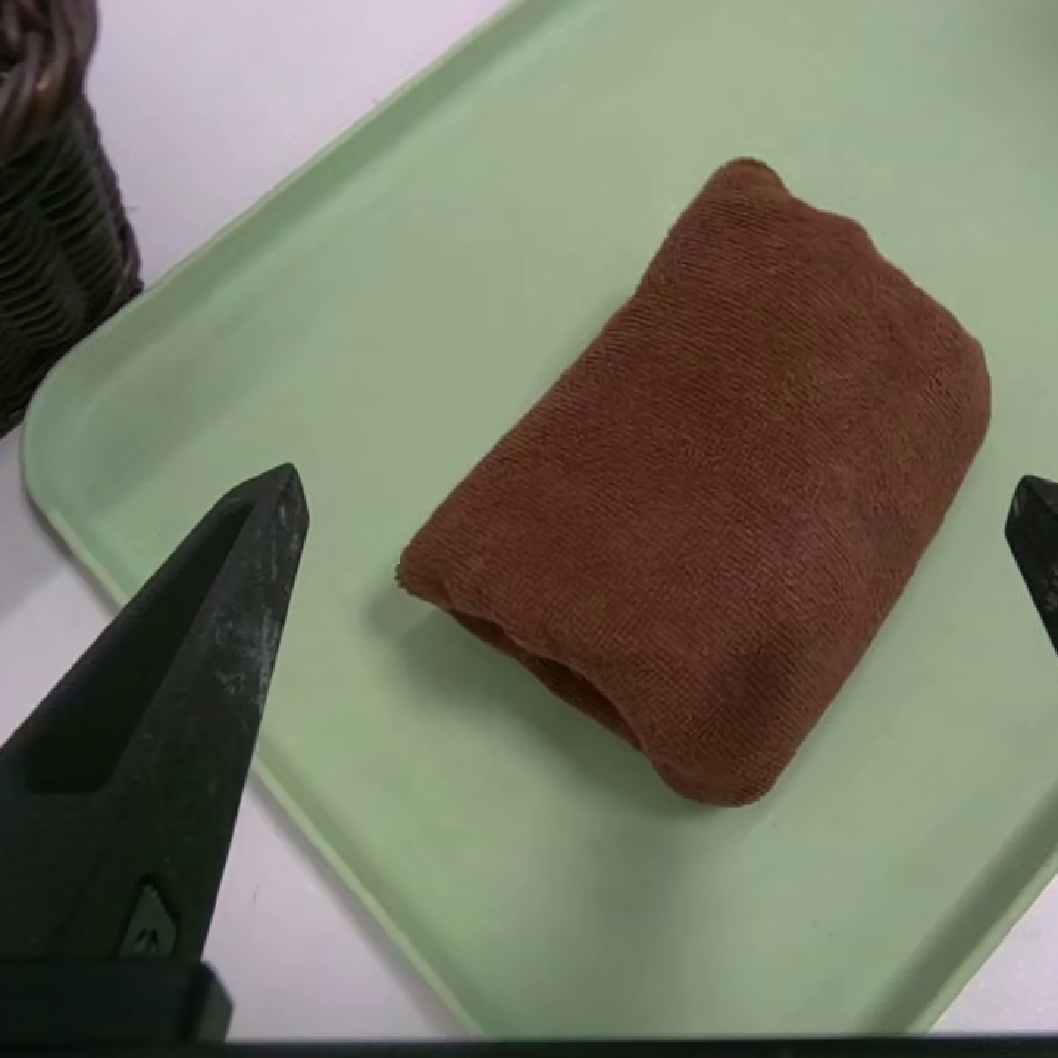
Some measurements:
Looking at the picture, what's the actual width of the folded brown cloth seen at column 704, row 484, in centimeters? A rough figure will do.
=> about 12 cm
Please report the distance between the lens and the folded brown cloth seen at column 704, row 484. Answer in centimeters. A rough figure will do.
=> about 18 cm
